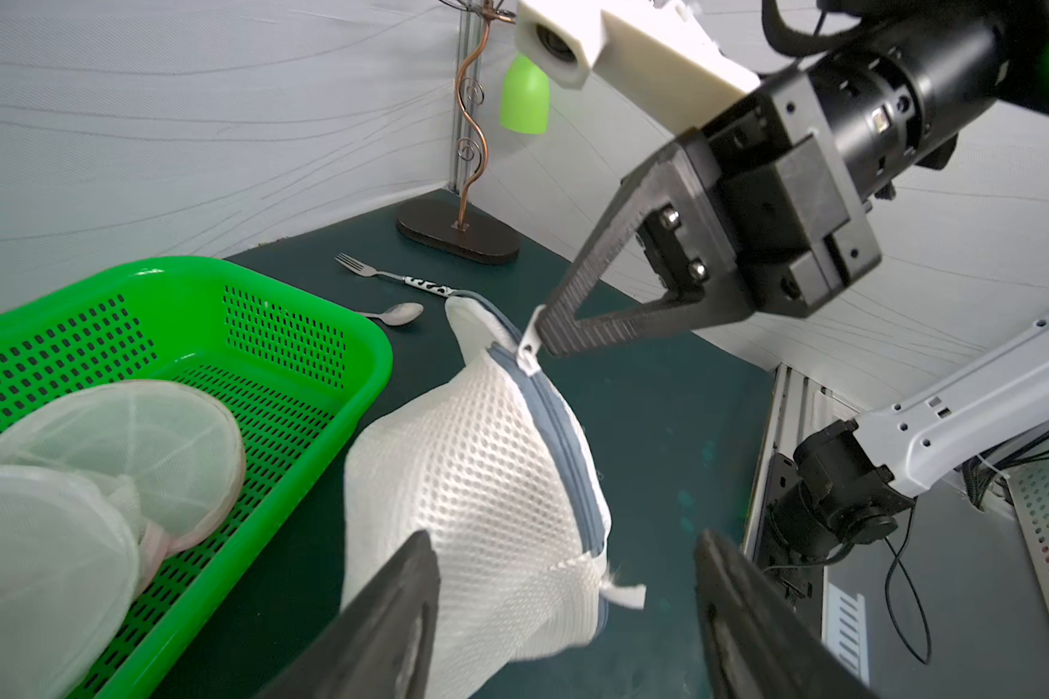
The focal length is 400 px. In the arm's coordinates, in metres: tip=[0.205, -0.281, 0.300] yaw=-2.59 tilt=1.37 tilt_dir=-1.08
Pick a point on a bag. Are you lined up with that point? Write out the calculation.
Bag: pixel (474, 478)
Going straight down, the gripper lands: below the picture
Offset right in the picture ≈ -0.025 m
Offset up in the picture ≈ 0.034 m
Picture right, in the arm's axes = (cos(yaw), sin(yaw)) = (cos(-2.59), sin(-2.59)) = (-0.852, -0.524)
Picture up, in the arm's axes = (-sin(yaw), cos(yaw)) = (0.524, -0.852)
Move = offset right × picture right + offset up × picture up = -0.025 × (-0.852, -0.524) + 0.034 × (0.524, -0.852) = (0.039, -0.016) m
Target = tip + move = (0.205, -0.281) + (0.039, -0.016) = (0.244, -0.297) m
Distance to move = √(0.039² + (-0.016)²) = 0.042 m
Lined up (within 0.02 m)? 0.042 ≥ 0.02, so no
